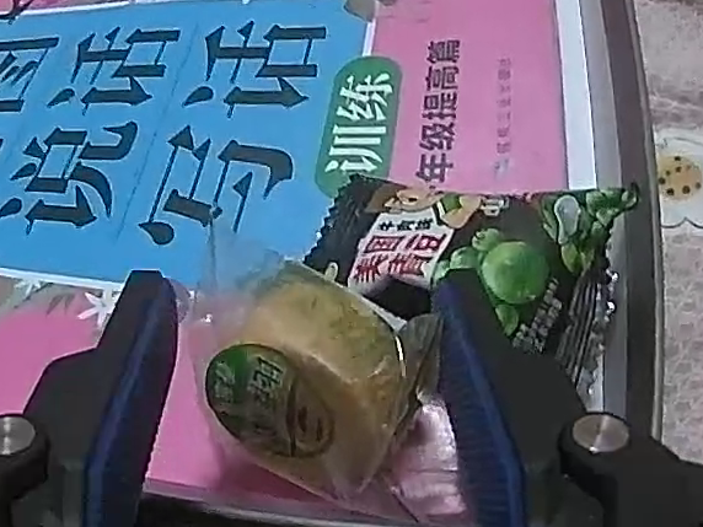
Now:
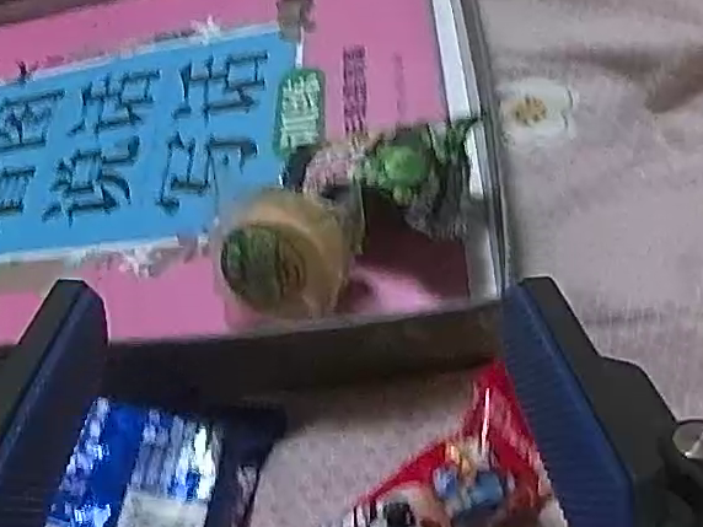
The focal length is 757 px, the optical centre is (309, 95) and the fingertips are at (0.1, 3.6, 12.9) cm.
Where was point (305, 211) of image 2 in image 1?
[347, 334]
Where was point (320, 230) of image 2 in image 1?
[365, 376]
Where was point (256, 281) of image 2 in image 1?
[255, 425]
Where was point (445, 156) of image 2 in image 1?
[574, 258]
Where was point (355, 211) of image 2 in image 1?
[427, 344]
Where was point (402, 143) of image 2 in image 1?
[512, 227]
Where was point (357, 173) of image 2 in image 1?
[437, 270]
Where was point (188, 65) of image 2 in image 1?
[219, 30]
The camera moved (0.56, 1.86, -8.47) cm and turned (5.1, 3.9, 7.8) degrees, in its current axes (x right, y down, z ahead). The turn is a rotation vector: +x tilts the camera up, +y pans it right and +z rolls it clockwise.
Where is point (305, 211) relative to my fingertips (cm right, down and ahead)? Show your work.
Match in image 1: (347, 334)
Lens distortion: small
Corrected for the turn = (347, 334) rotated by (-5.1, -3.9, -7.8) degrees = (334, 405)
Shift in y = 405 - 211 = 194 px
Pixels from centre = 405 - 95 = 310 px
Depth = (focal length × move down - pixels from centre × move ahead) / shift = (757 × 1.86 - 310 × (-8.47)) / 194 = (1408.02 - (-2625.7)) / 194 = 4033.72 / 194 = 20.8 cm
Right of the camera = (x - centre x) × depth / focal length = (305 - 309) × 20.8 / 757 = -0.1 cm
Down from the camera = (y - centre y) × depth / focal length = (211 - 95) × 20.8 / 757 = 3.2 cm
Offset = (right, down, depth) - fingertips = (-0.1, 3.2, 20.8) - (0.1, 3.6, 12.9) = (-0.2, -0.4, 7.9) cm
If I closed now, would that point be between the fingertips? no
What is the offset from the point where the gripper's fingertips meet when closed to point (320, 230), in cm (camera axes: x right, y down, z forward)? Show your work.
Match in image 1: (365, 376)
Lens distortion: large, but it mostly cancels out here
Corrected for the turn = (365, 376) rotated by (-5.1, -3.9, -7.8) degrees = (358, 447)
Shift in y = 447 - 230 = 217 px
Pixels from centre = 447 - 95 = 352 px
Depth = (focal length × move down - pixels from centre × move ahead) / shift = (757 × 1.86 - 352 × (-8.47)) / 217 = (1408.02 - (-2981.44)) / 217 = 4389.46 / 217 = 20.2 cm
Right of the camera = (x - centre x) × depth / focal length = (320 - 309) × 20.2 / 757 = 0.3 cm
Down from the camera = (y - centre y) × depth / focal length = (230 - 95) × 20.2 / 757 = 3.6 cm
Offset = (right, down, depth) - fingertips = (0.3, 3.6, 20.2) - (0.1, 3.6, 12.9) = (0.2, 0.0, 7.3) cm
If I closed now, would that point be between the fingertips? no
